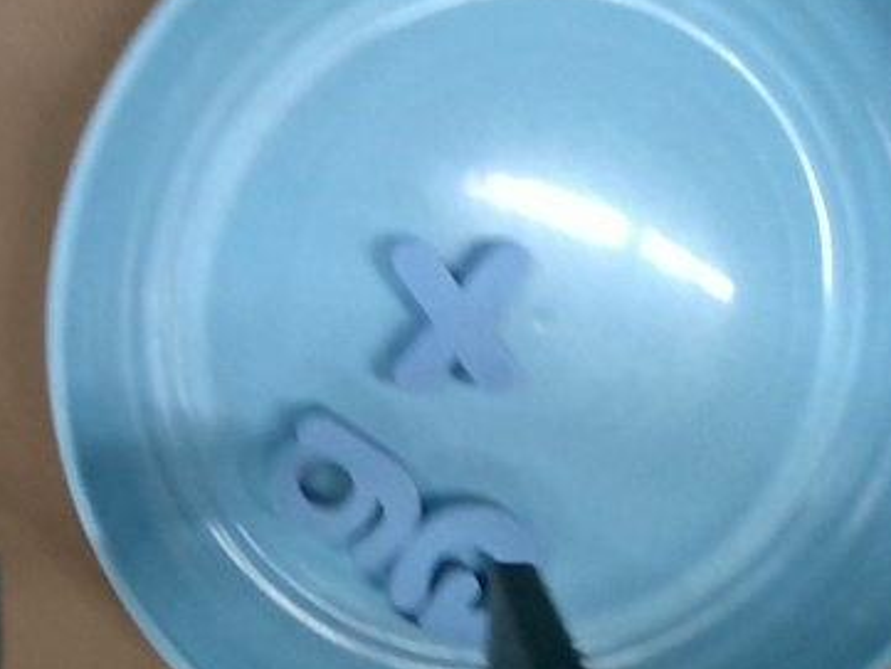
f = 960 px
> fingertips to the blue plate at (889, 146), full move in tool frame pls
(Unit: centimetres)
The fingertips will meet the blue plate at (889, 146) after a gripper-frame move of 13.2 centimetres to the right, 8.1 centimetres up and 4.0 centimetres forward.
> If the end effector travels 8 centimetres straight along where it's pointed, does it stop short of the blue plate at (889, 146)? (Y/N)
N
